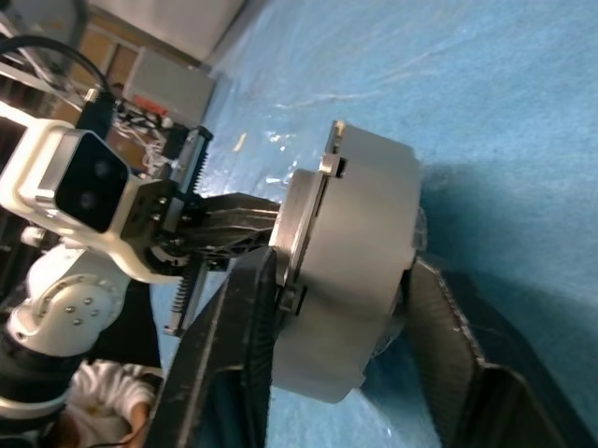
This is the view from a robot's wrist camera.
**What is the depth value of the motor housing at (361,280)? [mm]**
Depth: 88 mm.

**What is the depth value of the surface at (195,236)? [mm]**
Depth: 186 mm.

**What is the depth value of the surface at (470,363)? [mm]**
Depth: 61 mm.

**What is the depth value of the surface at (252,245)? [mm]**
Depth: 166 mm.

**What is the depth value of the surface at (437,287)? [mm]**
Depth: 75 mm.

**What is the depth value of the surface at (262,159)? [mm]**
Depth: 327 mm.

